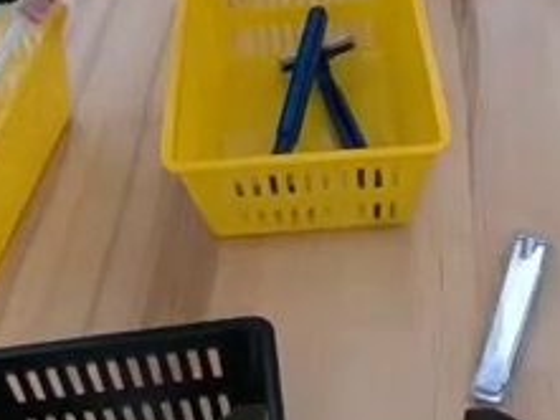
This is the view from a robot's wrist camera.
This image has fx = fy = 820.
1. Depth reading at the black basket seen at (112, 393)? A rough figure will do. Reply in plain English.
The black basket seen at (112, 393) appears at a camera distance of 28 centimeters.
